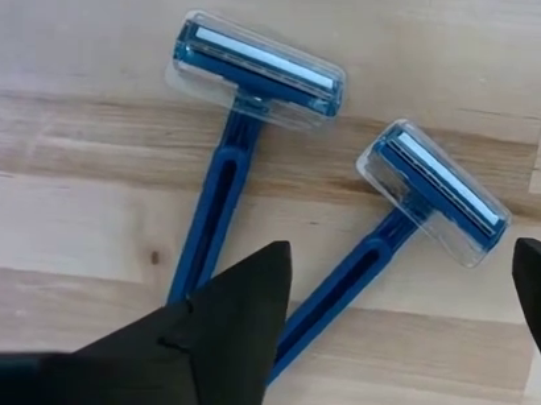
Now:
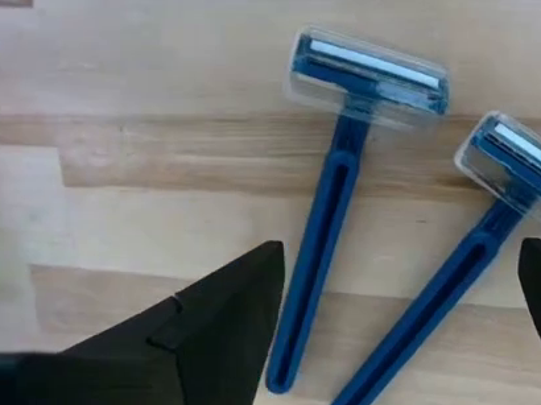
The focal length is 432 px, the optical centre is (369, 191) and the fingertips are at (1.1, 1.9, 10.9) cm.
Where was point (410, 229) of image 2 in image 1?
[301, 230]
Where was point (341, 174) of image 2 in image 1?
[229, 171]
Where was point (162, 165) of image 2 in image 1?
[30, 148]
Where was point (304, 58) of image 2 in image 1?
[189, 46]
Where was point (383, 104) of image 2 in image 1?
[275, 102]
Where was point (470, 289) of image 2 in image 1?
[360, 293]
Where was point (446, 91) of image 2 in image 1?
[340, 93]
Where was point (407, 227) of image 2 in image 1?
[298, 228]
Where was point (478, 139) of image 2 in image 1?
[380, 146]
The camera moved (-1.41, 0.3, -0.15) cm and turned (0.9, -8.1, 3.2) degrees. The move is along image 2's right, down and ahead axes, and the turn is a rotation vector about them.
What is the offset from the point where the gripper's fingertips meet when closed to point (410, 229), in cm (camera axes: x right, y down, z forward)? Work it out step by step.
Match in image 1: (301, 230)
Lens distortion: small
Without the rotation = (301, 230) rotated by (-0.9, 8.1, -3.2) degrees = (365, 238)
Disparity in x = 365 - 410 = -45 px
Pixels from centre = 365 - 369 = -4 px
Depth = (focal length × move right - pixels from centre × move ahead) / disparity = (432 × (-1.41) - (-4) × (-0.15)) / (-45) = (-609.12 - 0.6) / (-45) = -609.72 / (-45) = 13.5 cm
Right of the camera = (x - centre x) × depth / focal length = (410 - 369) × 13.5 / 432 = 1.3 cm
Down from the camera = (y - centre y) × depth / focal length = (229 - 191) × 13.5 / 432 = 1.2 cm
From the fingertips = (right, down, depth) - fingertips = (1.3, 1.2, 13.5) - (1.1, 1.9, 10.9) = (0.2, -0.7, 2.6) cm
Between the fingers? no
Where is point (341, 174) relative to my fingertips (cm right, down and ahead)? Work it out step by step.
Match in image 1: (229, 171)
Lens distortion: small
Without the rotation = (229, 171) rotated by (-0.9, 8.1, -3.2) degrees = (293, 184)
Disparity in x = 293 - 341 = -48 px
Pixels from centre = 293 - 369 = -76 px
Depth = (focal length × move right - pixels from centre × move ahead) / disparity = (432 × (-1.41) - (-76) × (-0.15)) / (-48) = (-609.12 - 11.4) / (-48) = -620.52 / (-48) = 12.9 cm
Right of the camera = (x - centre x) × depth / focal length = (341 - 369) × 12.9 / 432 = -0.8 cm
Down from the camera = (y - centre y) × depth / focal length = (174 - 191) × 12.9 / 432 = -0.5 cm
From the fingertips = (right, down, depth) - fingertips = (-0.8, -0.5, 12.9) - (1.1, 1.9, 10.9) = (-1.9, -2.4, 2.0) cm
Between the fingers? no
